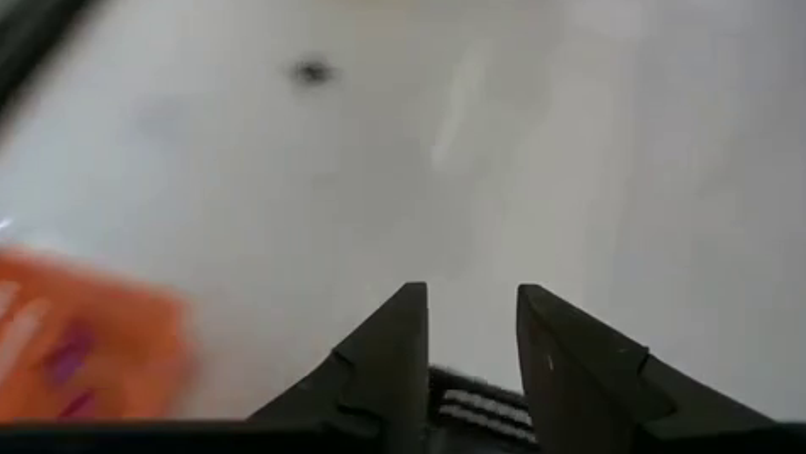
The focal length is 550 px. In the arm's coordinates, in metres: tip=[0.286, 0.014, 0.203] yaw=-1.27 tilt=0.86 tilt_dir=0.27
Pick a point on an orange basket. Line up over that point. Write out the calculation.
Orange basket: pixel (53, 344)
Going straight down, the gripper lands at: (433, 441)
Gap right in the image: about -0.214 m
Gap up in the image: about 0.049 m
Image right, in the arm's axes = (cos(yaw), sin(yaw)) = (cos(-1.27), sin(-1.27)) = (0.296, -0.955)
Image up, in the arm's axes = (-sin(yaw), cos(yaw)) = (0.955, 0.296)
Move = gap right * image right + gap up * image up = -0.214 * (0.296, -0.955) + 0.049 * (0.955, 0.296) = (-0.017, 0.219) m
Target = tip + move = (0.286, 0.014) + (-0.017, 0.219) = (0.269, 0.233) m
Distance to move = sqrt((-0.017)^2 + 0.219^2) = 0.220 m
Already lined up (within 0.02 m)? 0.220 >= 0.02, so no
